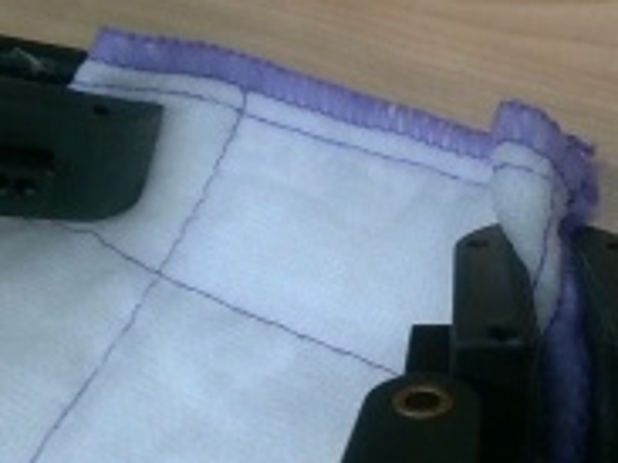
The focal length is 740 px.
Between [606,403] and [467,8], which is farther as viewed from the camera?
[467,8]

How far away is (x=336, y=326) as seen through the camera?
0.107m

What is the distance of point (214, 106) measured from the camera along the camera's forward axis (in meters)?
0.136

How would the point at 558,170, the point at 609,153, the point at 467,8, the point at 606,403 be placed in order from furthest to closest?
the point at 467,8, the point at 609,153, the point at 558,170, the point at 606,403

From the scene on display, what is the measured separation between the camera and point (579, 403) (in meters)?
0.079

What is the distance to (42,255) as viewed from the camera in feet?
0.466

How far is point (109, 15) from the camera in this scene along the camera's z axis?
7.64 inches

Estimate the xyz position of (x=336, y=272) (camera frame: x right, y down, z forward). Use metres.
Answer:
(0.005, 0.006, 0.112)

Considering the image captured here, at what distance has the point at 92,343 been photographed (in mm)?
124

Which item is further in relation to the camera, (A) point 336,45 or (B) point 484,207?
(A) point 336,45

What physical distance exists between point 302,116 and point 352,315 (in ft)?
0.136

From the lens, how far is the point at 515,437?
7.2 centimetres

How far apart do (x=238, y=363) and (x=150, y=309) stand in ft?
0.069

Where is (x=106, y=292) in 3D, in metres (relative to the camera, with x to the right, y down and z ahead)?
(-0.032, 0.010, 0.130)

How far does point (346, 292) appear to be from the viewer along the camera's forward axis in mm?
109

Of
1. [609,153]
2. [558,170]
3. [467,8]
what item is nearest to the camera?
[558,170]

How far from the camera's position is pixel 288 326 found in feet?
0.363

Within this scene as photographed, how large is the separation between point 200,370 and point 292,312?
1.5 centimetres

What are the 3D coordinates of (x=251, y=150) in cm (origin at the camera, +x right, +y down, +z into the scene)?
(-0.9, -1.4, 13.2)

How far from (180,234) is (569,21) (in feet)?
0.276

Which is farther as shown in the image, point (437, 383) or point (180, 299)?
point (180, 299)

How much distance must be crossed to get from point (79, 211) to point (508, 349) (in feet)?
0.277

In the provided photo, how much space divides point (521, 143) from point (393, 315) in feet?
0.098
